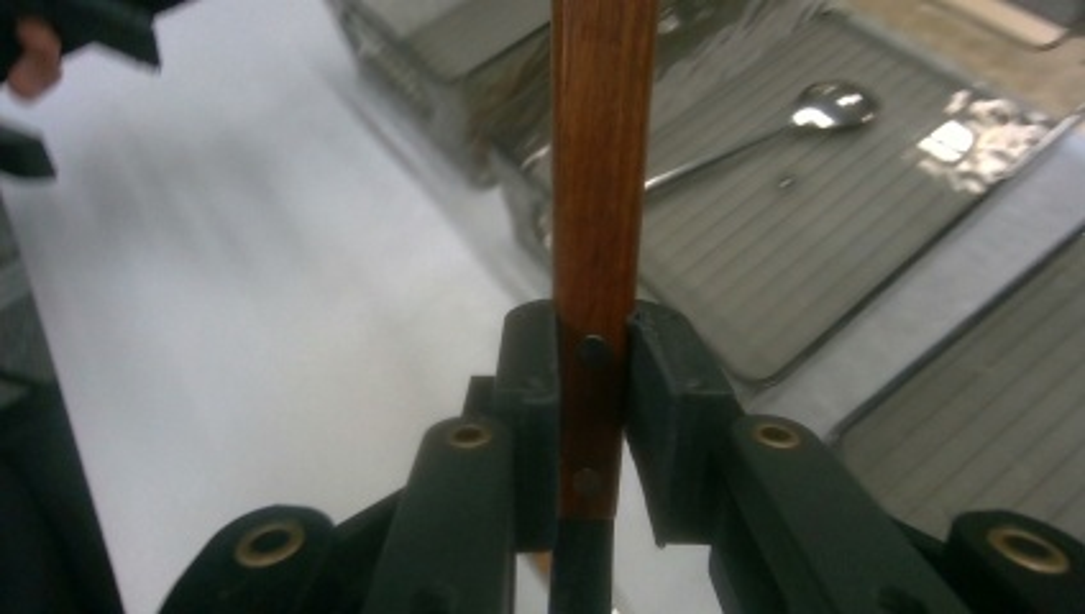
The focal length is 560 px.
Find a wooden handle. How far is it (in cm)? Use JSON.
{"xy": [605, 29], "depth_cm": 7.4}
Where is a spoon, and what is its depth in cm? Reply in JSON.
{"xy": [835, 106], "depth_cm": 30.7}
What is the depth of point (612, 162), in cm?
7.9
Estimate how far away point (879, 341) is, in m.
0.249
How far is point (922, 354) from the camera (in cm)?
24.3
